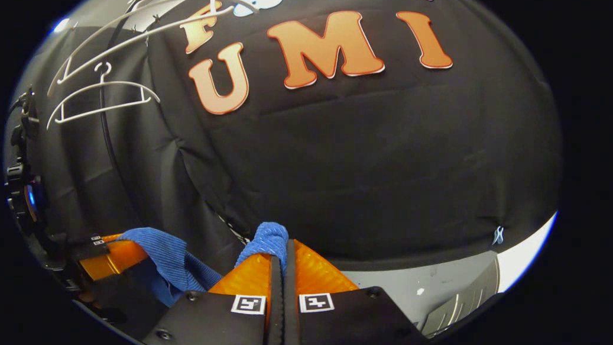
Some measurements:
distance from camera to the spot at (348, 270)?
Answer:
1081 mm.
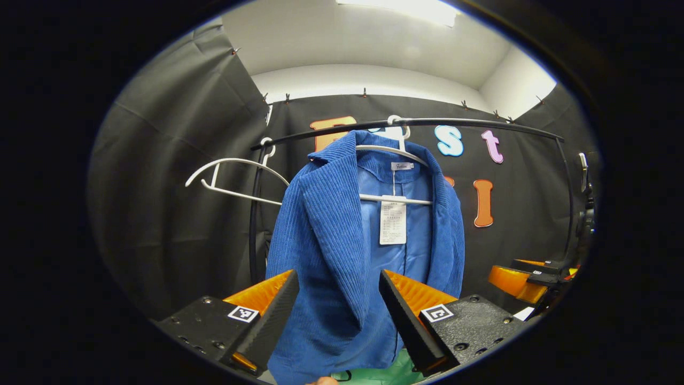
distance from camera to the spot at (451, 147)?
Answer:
869 mm.
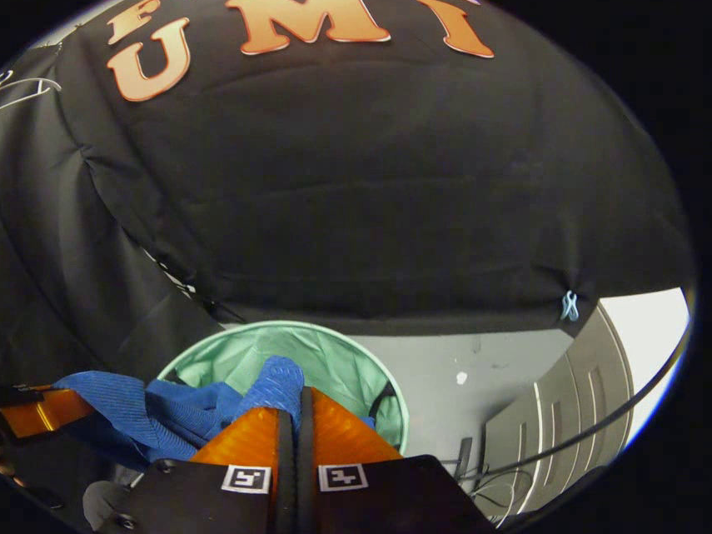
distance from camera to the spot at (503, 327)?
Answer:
1000 mm.
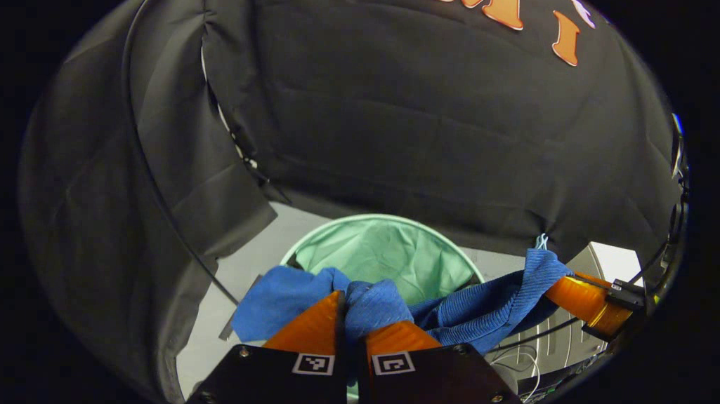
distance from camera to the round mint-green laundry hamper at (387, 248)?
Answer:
469 mm.
